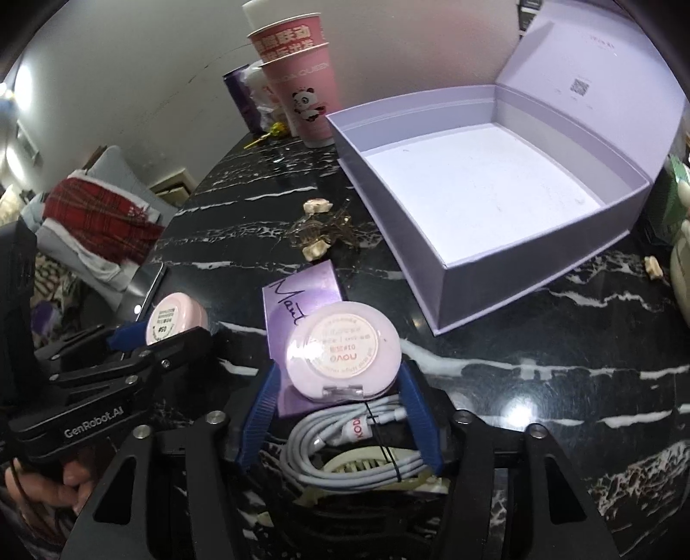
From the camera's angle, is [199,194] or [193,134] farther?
[193,134]

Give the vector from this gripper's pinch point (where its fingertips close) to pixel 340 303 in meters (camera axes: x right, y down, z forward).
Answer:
(-0.001, -0.032, 0.003)

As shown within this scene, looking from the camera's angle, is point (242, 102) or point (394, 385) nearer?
point (394, 385)

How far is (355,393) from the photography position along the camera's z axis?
4.21 inches

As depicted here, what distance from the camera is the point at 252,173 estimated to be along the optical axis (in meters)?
0.321

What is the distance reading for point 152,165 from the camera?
75.6 cm

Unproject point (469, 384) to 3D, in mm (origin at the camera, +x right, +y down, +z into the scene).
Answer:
(68, 47, 121)

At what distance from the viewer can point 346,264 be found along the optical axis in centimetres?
18.7

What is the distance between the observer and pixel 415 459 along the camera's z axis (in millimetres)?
88

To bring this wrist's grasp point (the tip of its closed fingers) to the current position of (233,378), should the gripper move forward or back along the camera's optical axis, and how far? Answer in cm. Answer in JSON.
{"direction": "forward", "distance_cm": 3.2}

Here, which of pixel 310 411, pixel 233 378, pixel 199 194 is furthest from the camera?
pixel 199 194

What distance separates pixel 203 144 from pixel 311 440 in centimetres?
87.8

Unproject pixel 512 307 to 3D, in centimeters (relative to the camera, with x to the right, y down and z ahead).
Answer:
(10.4, 0.8, 13.5)

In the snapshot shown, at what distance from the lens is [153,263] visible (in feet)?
0.864

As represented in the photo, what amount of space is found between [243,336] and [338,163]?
209 millimetres

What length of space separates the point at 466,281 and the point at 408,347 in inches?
2.10

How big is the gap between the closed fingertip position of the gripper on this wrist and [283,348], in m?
0.036

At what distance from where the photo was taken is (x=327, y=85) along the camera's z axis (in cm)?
23.7

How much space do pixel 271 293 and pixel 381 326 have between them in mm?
81

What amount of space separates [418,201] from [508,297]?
4.17 inches

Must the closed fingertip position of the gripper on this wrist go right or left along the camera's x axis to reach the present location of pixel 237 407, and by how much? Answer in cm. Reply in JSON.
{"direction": "left", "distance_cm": 3.6}

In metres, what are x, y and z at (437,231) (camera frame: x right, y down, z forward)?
(0.069, -0.045, 0.178)

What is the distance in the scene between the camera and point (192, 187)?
0.819 metres

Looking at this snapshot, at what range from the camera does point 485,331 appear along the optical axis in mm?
134

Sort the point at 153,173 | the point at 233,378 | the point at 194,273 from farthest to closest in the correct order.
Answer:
the point at 153,173, the point at 194,273, the point at 233,378

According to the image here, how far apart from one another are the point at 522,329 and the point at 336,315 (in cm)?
10.8

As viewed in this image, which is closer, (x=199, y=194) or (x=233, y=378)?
(x=233, y=378)
